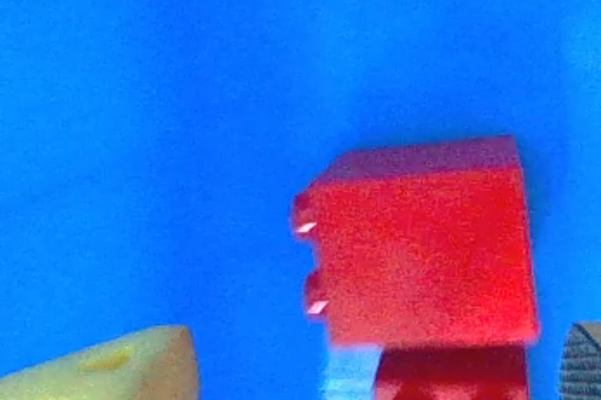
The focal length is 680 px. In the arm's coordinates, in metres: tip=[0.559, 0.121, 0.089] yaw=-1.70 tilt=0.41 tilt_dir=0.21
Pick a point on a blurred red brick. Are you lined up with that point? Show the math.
Blurred red brick: at (421, 241)
Going straight down, the gripper lands at: (402, 288)
Offset right in the picture ≈ 0.003 m
Offset up in the picture ≈ 0.009 m
Picture right, in the arm's axes = (cos(yaw), sin(yaw)) = (cos(-1.70), sin(-1.70)) = (-0.129, -0.992)
Picture up, in the arm's axes = (-sin(yaw), cos(yaw)) = (0.992, -0.129)
Move = offset right * picture right + offset up * picture up = 0.003 * (-0.129, -0.992) + 0.009 * (0.992, -0.129) = (0.009, -0.004) m
New position = tip + move = (0.559, 0.121) + (0.009, -0.004) = (0.568, 0.117) m
Length of the move = sqrt(0.009^2 + (-0.004)^2) = 0.010 m
Lined up (within 0.02 m)? 0.010 < 0.02, so yes
